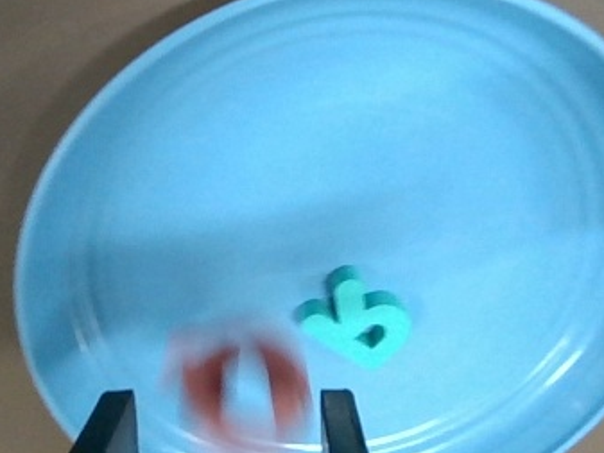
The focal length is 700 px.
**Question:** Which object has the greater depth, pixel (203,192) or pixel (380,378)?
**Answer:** pixel (380,378)

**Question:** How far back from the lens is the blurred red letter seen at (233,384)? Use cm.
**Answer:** 23.9

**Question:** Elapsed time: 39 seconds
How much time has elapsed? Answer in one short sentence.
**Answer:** 39 seconds have elapsed.

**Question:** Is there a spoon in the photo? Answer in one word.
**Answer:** No

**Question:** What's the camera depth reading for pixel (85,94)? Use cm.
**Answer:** 18.8

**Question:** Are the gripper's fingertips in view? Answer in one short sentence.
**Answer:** Yes, two dark fingertips are visible at the bottom edge.

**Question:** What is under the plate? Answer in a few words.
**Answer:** A plain brown surface.

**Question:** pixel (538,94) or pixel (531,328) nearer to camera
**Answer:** pixel (538,94)

